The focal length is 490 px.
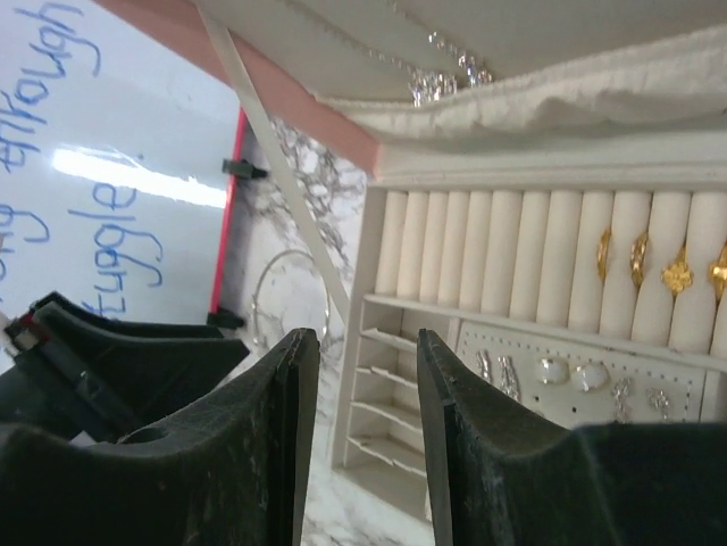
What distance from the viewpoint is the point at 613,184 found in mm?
184

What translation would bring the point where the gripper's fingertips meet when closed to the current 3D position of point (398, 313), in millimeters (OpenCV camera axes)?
(19, 3, 123)

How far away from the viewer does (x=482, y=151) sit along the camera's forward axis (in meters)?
0.223

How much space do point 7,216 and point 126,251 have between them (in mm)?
112

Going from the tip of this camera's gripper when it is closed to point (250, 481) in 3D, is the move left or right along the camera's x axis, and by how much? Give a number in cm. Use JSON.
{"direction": "left", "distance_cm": 1.8}

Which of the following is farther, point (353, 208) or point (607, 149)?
point (353, 208)

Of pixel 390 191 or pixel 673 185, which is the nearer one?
pixel 673 185

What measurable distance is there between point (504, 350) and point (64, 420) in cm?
24.4

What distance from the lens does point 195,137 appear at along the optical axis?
0.482 meters

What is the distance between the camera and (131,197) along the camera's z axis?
18.98 inches

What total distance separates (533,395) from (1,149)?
1.690ft

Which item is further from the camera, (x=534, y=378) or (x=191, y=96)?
(x=191, y=96)

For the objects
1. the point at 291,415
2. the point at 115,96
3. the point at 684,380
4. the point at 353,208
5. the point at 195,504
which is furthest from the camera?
the point at 115,96

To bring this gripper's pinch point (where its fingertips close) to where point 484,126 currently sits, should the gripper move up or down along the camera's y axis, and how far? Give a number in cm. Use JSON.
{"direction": "up", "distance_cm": 7.6}

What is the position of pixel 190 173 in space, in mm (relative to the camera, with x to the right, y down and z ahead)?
(-168, -96, 484)

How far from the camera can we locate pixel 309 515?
1.359 ft

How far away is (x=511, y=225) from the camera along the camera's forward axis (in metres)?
0.225

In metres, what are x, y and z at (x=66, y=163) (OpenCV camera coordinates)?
(-0.281, -0.104, 0.475)

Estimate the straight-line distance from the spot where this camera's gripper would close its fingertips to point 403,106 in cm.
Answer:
10.4

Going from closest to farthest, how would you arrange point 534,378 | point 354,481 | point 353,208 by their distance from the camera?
point 534,378 → point 354,481 → point 353,208

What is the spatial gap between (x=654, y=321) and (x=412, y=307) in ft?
0.374

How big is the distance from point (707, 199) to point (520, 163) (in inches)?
2.83

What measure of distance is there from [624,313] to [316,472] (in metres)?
0.305

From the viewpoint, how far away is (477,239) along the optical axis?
0.779 feet

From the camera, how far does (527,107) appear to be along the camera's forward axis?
16.9 cm

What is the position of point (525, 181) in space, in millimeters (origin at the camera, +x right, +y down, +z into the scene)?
(69, -39, 208)

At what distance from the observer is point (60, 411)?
0.280m
